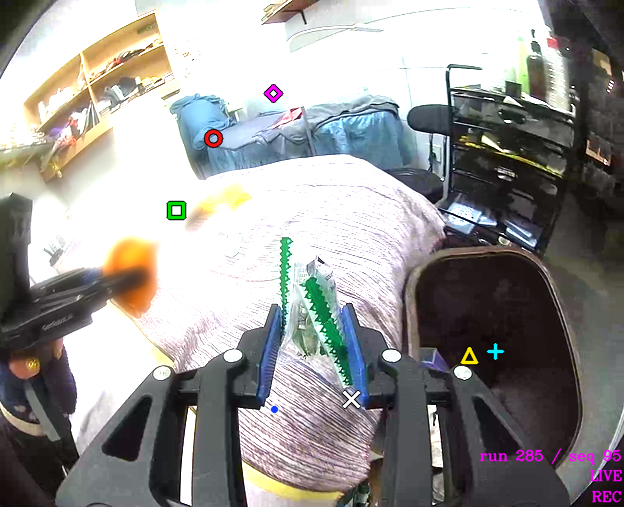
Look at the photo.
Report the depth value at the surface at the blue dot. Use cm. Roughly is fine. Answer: 14 centimeters
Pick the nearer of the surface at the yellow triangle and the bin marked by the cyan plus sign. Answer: the bin marked by the cyan plus sign
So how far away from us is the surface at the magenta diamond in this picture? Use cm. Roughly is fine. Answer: 191 centimeters
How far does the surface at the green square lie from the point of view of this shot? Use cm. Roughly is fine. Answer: 57 centimeters
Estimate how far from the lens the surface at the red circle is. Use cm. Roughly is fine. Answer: 183 centimeters
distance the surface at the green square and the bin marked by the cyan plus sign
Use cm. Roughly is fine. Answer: 80 centimeters
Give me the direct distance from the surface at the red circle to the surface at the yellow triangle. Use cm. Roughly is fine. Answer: 225 centimeters
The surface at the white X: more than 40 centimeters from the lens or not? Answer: nope
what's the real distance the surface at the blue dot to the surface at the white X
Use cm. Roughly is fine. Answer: 6 centimeters
